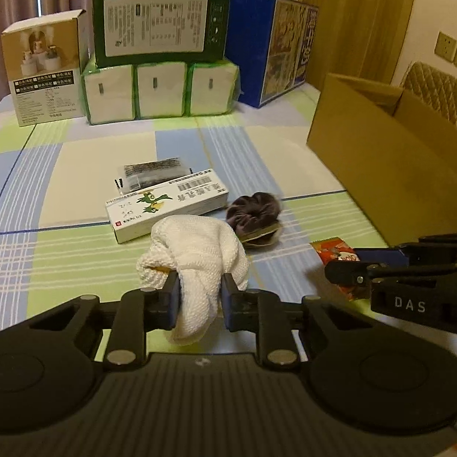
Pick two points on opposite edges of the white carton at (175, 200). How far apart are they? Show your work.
True span ≈ 12.6 cm
Endpoints: (110, 223), (223, 184)
Span in pixels = √((223 - 110)² + (223 - 184)²) = 120 px
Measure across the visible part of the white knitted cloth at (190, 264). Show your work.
True span ≈ 6.5 cm
Endpoints: (166, 217), (217, 315)
Span in pixels = √((217 - 166)² + (315 - 217)²) = 110 px
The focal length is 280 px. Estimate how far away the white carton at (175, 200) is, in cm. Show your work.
Depth = focal length × true span / span in pixels = 280 × 12.6 / 120 = 29.4 cm
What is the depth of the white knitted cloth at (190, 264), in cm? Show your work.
Depth = focal length × true span / span in pixels = 280 × 6.5 / 110 = 16.5 cm
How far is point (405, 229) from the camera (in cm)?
25.7
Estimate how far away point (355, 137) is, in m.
0.32
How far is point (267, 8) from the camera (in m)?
0.36
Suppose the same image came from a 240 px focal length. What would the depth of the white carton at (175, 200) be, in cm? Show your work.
Depth = focal length × true span / span in pixels = 240 × 12.6 / 120 = 25.2 cm
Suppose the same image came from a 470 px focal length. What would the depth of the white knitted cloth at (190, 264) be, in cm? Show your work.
Depth = focal length × true span / span in pixels = 470 × 6.5 / 110 = 27.8 cm
